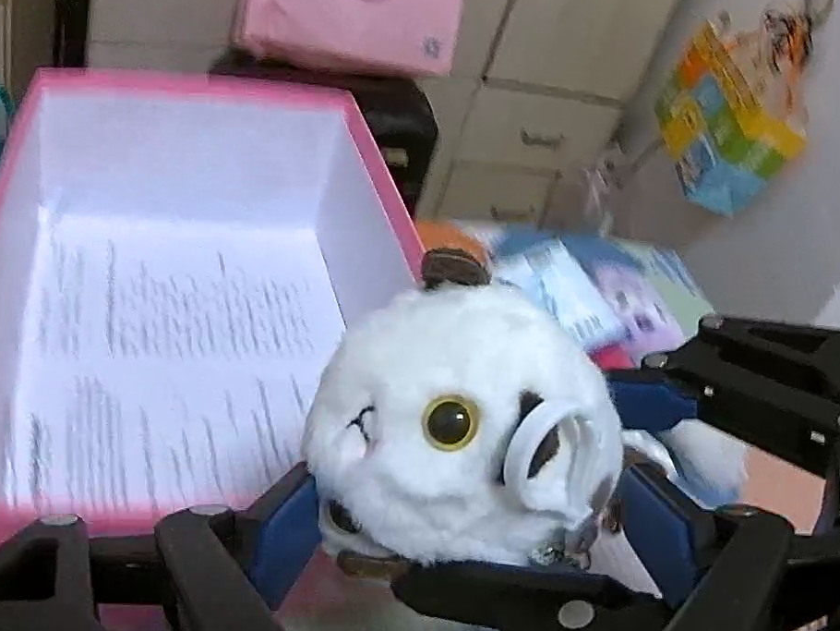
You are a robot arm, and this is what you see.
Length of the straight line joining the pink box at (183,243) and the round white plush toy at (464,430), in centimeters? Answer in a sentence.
A string stretched from the pink box at (183,243) to the round white plush toy at (464,430) would measure 35.3 cm.
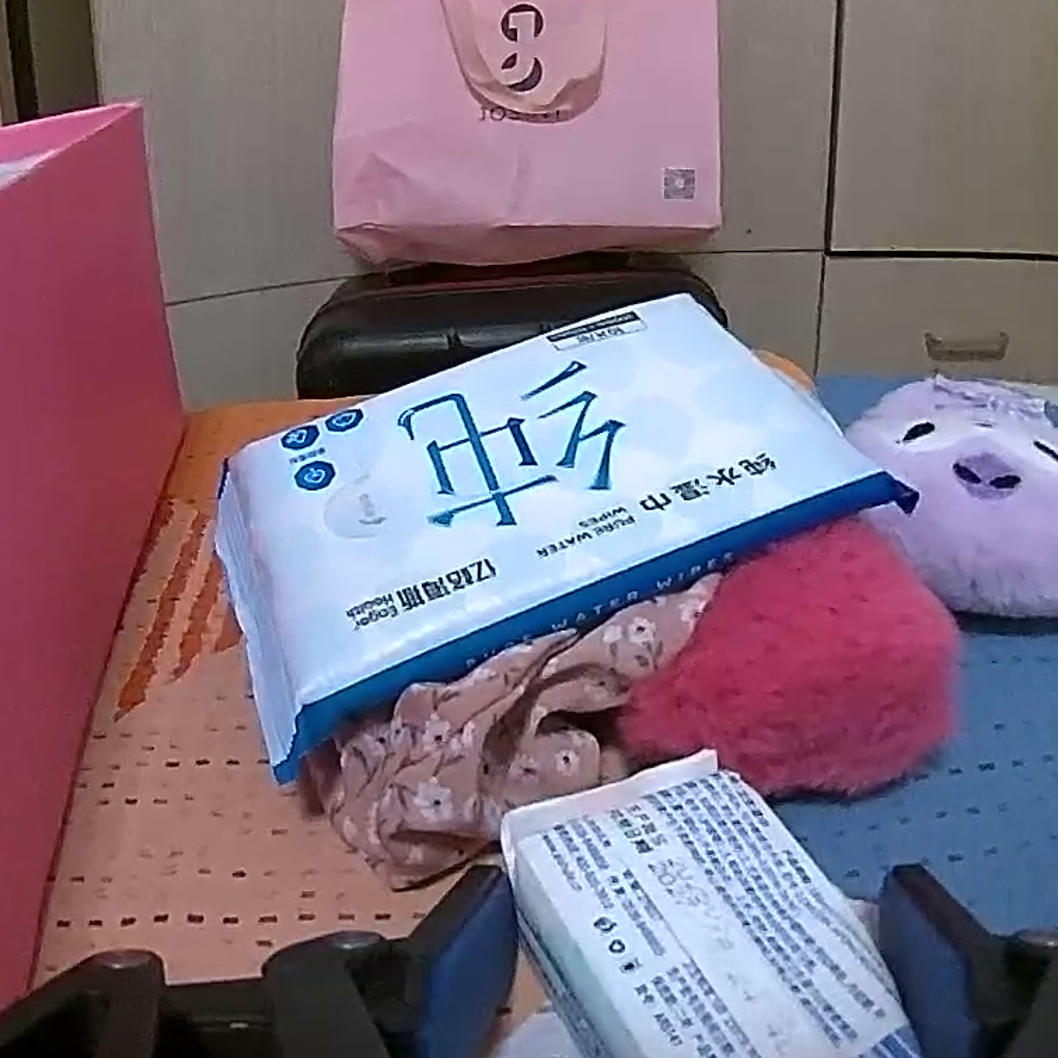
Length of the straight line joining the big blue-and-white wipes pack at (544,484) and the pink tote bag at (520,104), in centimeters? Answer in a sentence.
A string stretched from the big blue-and-white wipes pack at (544,484) to the pink tote bag at (520,104) would measure 69.9 cm.
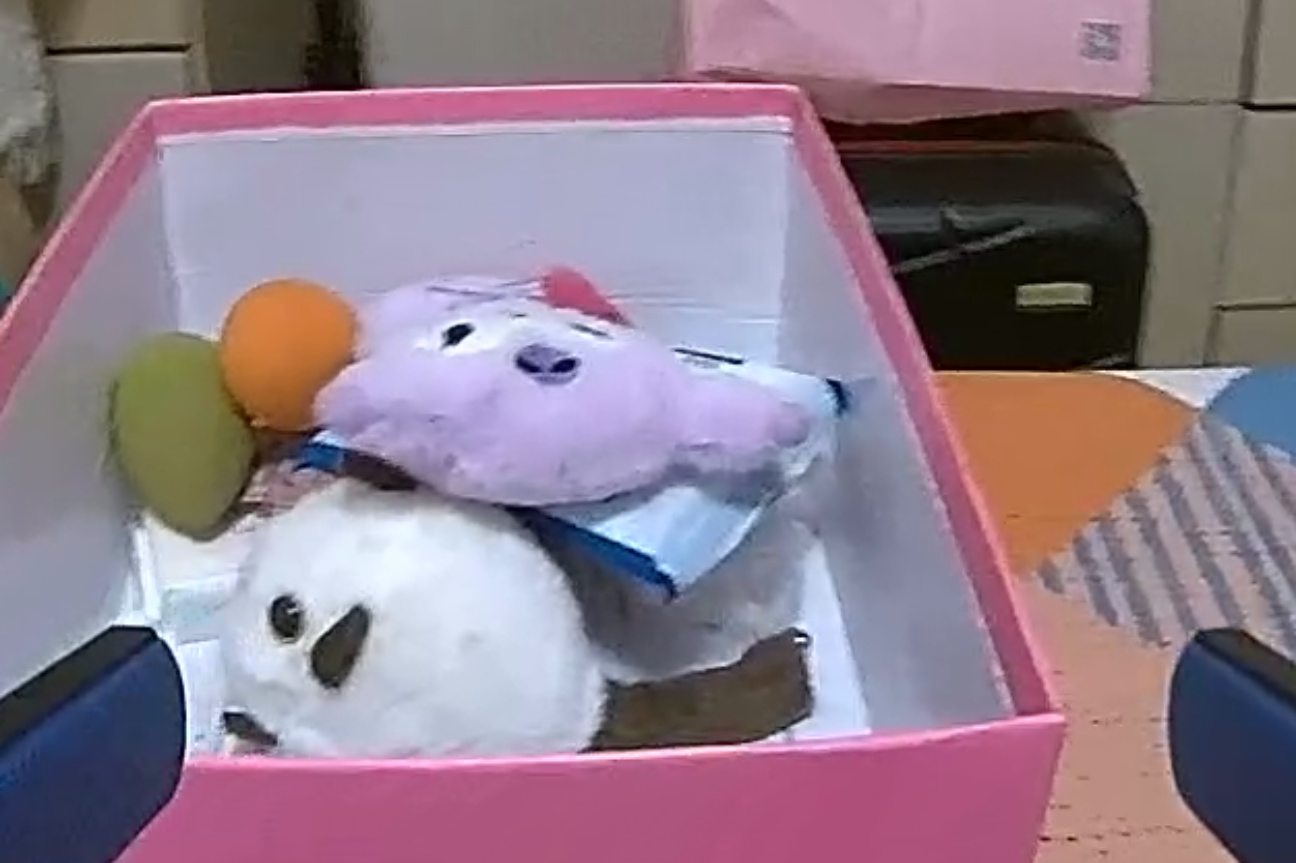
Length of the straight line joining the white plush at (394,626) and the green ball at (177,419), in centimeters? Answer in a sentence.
A string stretched from the white plush at (394,626) to the green ball at (177,419) would measure 11.1 cm.
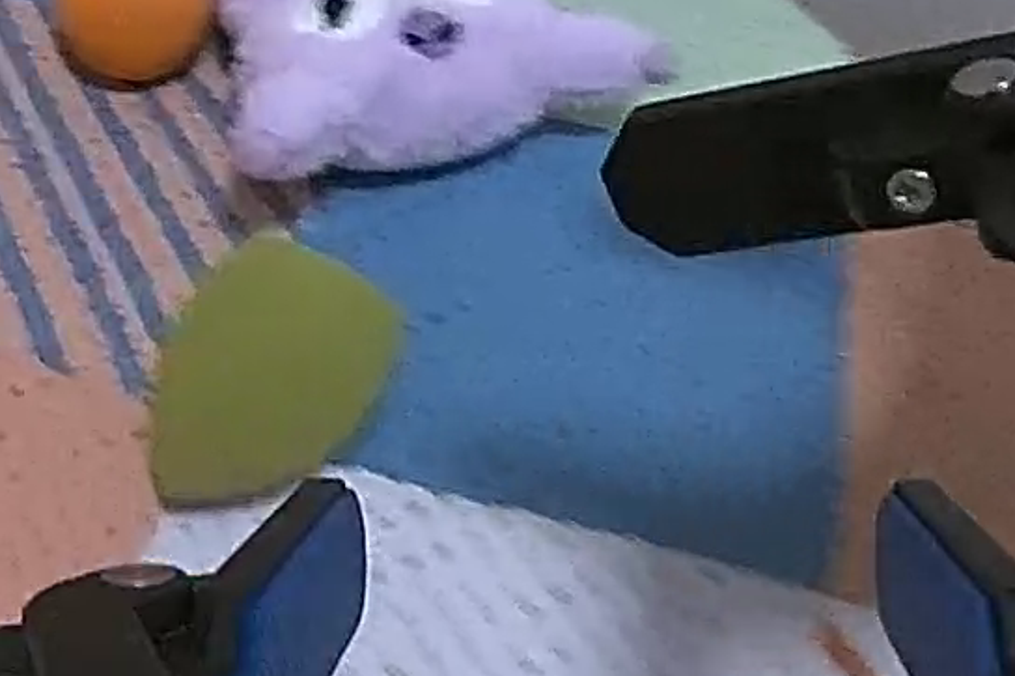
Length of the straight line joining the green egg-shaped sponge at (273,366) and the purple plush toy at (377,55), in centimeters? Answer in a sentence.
A string stretched from the green egg-shaped sponge at (273,366) to the purple plush toy at (377,55) would measure 8.6 cm.
